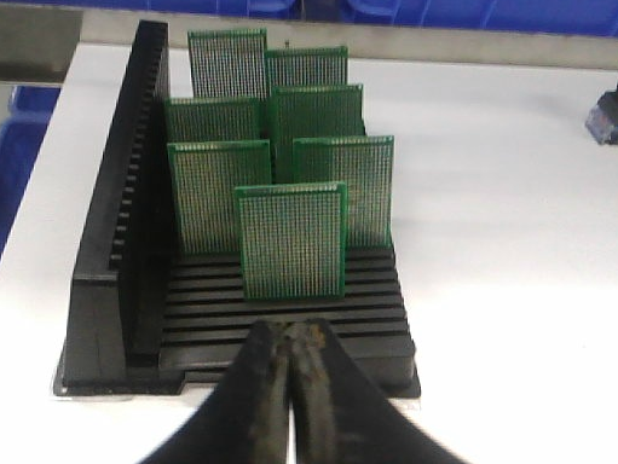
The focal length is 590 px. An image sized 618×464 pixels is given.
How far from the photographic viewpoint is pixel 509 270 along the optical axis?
430 millimetres

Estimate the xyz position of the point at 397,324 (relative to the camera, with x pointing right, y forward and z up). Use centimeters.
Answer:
(5.1, 34.4, -5.3)

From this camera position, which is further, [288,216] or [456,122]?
[456,122]

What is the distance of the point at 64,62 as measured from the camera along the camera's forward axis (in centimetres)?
58.7

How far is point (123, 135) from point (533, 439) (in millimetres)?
291

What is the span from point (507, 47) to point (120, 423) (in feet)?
1.69

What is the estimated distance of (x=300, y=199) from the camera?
0.32 metres

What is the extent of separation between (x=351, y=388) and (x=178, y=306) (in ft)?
0.90

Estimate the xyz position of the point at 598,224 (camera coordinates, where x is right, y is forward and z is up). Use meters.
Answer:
(0.225, 0.474, 0.006)

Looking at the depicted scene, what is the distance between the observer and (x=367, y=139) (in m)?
0.35

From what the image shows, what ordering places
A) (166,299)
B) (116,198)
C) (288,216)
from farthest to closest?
1. (166,299)
2. (288,216)
3. (116,198)

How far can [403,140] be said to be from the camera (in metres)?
0.52

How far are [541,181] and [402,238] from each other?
0.479 ft

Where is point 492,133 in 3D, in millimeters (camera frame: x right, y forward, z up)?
(165, 542, 89)

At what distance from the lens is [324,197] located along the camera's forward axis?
1.062ft

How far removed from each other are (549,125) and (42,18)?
0.48 metres

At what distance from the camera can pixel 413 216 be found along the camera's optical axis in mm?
457

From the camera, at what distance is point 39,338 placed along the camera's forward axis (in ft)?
1.15

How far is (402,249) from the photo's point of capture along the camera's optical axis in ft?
1.42

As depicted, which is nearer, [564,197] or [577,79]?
[564,197]

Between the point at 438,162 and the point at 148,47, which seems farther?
the point at 438,162

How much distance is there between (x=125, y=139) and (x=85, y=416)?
0.510 feet

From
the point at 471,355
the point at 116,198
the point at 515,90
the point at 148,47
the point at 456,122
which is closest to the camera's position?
the point at 116,198
